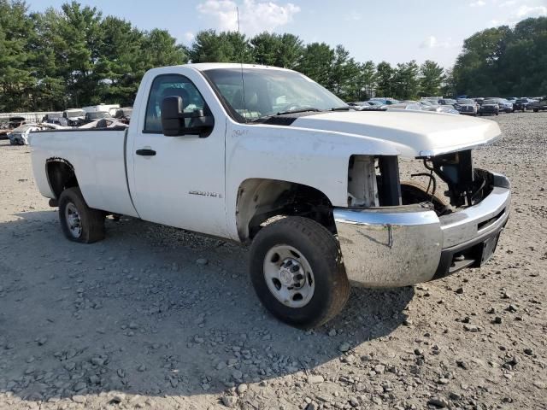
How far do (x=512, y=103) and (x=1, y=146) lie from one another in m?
52.7

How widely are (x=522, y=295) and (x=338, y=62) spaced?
69168 millimetres

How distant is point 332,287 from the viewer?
3.11 m

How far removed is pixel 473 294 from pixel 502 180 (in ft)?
3.46

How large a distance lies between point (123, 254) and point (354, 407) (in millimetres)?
3610

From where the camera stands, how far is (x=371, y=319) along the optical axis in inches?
142

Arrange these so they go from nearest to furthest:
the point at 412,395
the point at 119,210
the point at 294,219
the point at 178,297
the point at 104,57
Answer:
the point at 412,395 < the point at 294,219 < the point at 178,297 < the point at 119,210 < the point at 104,57

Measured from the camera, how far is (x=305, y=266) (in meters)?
3.29

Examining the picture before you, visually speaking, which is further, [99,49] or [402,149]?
[99,49]

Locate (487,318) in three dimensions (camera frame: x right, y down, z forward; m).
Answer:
(1.68, 0.89, 3.54)

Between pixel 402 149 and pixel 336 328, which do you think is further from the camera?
pixel 336 328

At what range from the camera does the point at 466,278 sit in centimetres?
432

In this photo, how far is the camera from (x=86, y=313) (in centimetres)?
387

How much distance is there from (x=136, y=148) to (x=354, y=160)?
241cm

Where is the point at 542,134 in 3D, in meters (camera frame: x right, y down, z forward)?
(11.72, -3.08, 19.62)

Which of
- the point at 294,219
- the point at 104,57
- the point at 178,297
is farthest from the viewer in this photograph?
the point at 104,57

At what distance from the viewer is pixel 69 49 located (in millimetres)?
52500

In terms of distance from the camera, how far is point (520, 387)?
2.70 metres

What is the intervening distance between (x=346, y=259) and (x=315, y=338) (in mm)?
738

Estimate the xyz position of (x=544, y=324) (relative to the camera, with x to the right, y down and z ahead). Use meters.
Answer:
(2.05, 0.90, 3.40)

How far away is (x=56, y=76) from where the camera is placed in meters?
53.2

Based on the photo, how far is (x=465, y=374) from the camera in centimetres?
285

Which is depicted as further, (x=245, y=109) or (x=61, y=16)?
(x=61, y=16)
